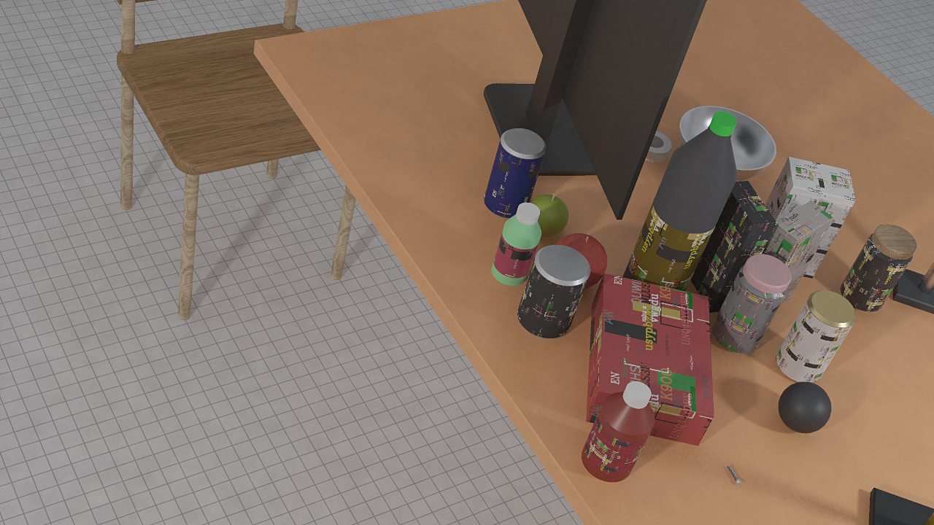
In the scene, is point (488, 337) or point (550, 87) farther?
point (550, 87)

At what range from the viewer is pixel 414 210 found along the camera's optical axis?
5.795ft

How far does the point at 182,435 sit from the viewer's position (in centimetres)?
254.3

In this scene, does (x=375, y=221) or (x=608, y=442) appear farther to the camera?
(x=375, y=221)

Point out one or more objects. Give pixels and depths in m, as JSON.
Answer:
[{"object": "can", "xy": [514, 171], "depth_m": 1.727}, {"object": "jar", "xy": [751, 303], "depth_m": 1.619}]

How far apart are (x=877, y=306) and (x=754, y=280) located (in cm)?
29.6

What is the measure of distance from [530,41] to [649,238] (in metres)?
0.616

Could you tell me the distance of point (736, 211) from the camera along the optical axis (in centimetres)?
165.1

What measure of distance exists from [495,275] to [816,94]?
0.831 metres

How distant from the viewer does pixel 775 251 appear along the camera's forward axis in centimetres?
166.6

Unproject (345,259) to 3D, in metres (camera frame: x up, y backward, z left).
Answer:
(0.008, -3.001, 0.296)

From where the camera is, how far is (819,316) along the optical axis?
159.3 centimetres

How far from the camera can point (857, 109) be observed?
219.0cm

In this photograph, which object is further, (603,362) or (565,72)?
(565,72)

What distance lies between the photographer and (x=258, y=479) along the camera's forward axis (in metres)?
2.503

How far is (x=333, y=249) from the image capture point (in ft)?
9.901

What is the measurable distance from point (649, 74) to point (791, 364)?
43.3 centimetres

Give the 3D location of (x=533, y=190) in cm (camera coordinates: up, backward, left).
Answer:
(10.4, -177.7, -9.5)
